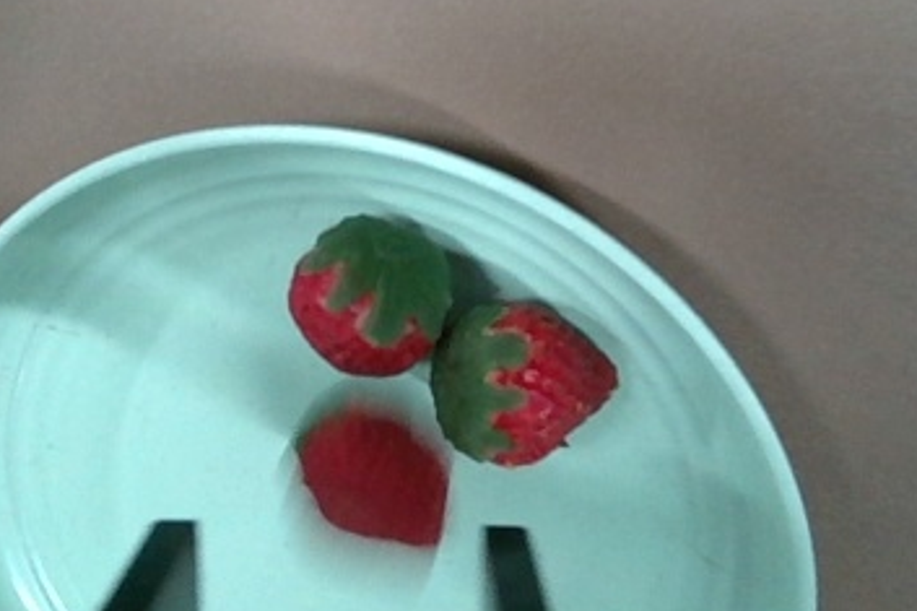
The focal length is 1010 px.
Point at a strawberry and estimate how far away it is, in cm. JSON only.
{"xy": [523, 378], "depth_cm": 18.4}
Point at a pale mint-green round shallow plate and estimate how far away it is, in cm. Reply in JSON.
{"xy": [118, 378], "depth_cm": 23.5}
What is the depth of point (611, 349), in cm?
20.6
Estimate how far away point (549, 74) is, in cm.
19.6
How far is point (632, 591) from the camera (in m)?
0.222
